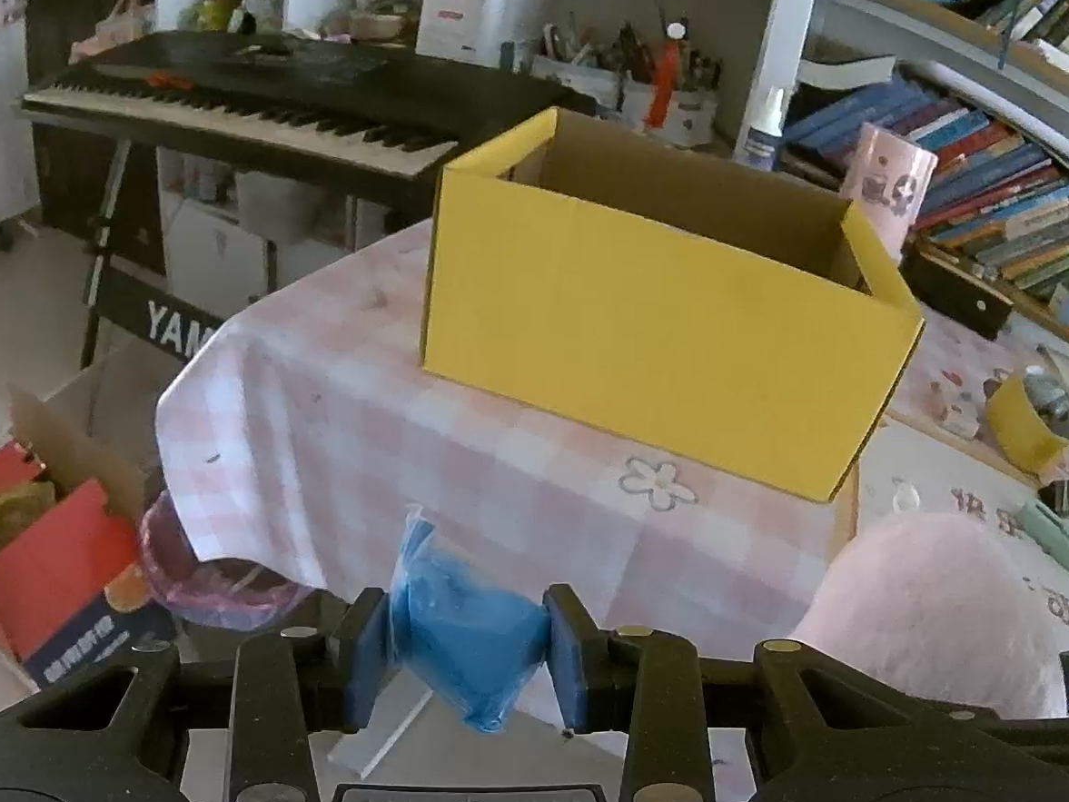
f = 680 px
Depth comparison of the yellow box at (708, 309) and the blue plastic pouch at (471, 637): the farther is the yellow box.
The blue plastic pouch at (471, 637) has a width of 2.5 centimeters.
